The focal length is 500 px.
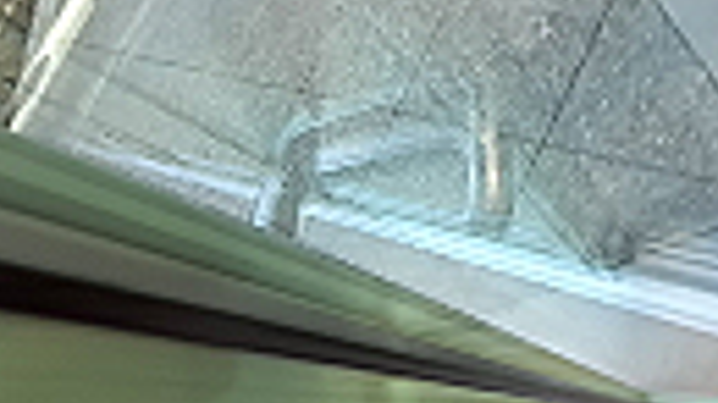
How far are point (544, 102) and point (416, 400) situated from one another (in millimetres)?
1052

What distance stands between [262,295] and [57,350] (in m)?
0.07

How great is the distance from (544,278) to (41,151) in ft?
4.11

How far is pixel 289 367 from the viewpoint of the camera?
18.5cm

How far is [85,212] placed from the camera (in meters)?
0.14

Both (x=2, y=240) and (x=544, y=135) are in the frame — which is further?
(x=544, y=135)

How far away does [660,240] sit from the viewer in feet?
3.48

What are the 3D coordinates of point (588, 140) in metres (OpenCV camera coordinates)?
(0.512, -0.136, 1.111)

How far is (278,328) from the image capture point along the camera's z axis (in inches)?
7.30

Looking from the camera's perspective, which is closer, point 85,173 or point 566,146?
point 85,173

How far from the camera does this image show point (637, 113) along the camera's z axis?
106.7cm

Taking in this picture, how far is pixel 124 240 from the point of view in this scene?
0.14 meters

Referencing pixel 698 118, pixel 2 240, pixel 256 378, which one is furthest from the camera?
pixel 698 118

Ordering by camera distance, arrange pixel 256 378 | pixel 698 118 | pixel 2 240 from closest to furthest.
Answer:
pixel 2 240 < pixel 256 378 < pixel 698 118

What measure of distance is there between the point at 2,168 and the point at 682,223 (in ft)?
3.86

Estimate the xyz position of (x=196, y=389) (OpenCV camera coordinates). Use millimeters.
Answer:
(-51, 60, 157)

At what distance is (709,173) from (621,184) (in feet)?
0.53

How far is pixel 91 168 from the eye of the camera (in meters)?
0.15

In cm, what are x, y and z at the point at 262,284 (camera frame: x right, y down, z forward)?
(-3.5, 3.1, 18.3)

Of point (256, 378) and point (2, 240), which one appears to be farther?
point (256, 378)

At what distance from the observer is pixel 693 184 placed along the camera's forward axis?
1000 mm

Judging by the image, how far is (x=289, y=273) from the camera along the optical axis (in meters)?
0.20

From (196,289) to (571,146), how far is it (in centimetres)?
111.5
